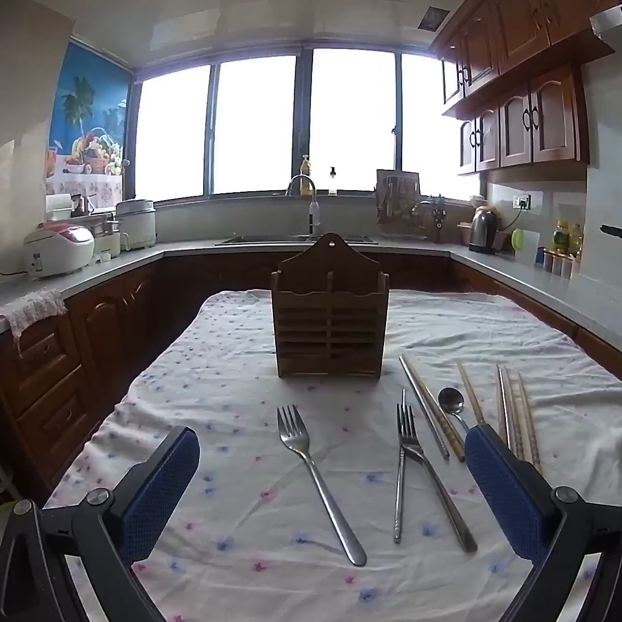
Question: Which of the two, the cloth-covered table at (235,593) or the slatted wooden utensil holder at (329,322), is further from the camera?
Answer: slatted wooden utensil holder

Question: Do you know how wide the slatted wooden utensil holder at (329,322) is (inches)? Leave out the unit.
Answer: 5.5

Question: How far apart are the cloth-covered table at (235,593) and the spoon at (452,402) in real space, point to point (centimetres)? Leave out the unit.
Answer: 29.8

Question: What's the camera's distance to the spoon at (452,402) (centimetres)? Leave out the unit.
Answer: 34.9

